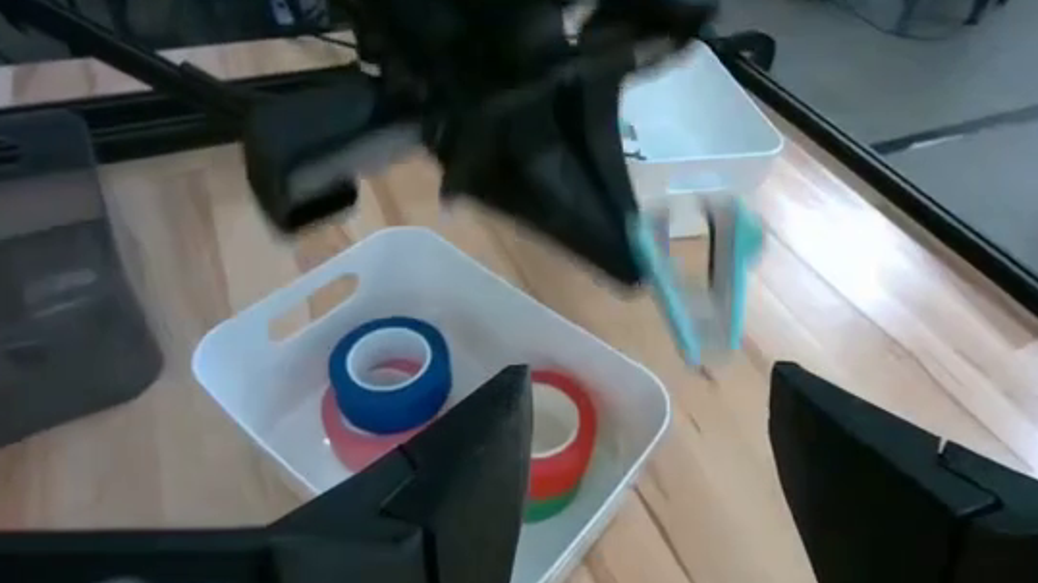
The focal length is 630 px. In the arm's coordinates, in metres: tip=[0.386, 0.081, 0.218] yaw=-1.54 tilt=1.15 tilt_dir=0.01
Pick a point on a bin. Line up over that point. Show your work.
Bin: at (280, 342)
Spot straight below the gripper: below the picture
Gap right in the picture: about -0.174 m
Gap up in the picture: about 0.149 m
Picture right, in the arm's axes = (cos(yaw), sin(yaw)) = (cos(-1.54), sin(-1.54)) = (0.031, -1.000)
Picture up, in the arm's axes = (-sin(yaw), cos(yaw)) = (1.000, 0.031)
Move = gap right * picture right + gap up * picture up = -0.174 * (0.031, -1.000) + 0.149 * (1.000, 0.031) = (0.144, 0.179) m
Goal = tip + move = (0.386, 0.081) + (0.144, 0.179) = (0.530, 0.260) m
Length of the move = sqrt(0.144^2 + 0.179^2) = 0.230 m
Lined up before the move (within 0.02 m)? 0.230 >= 0.02, so no
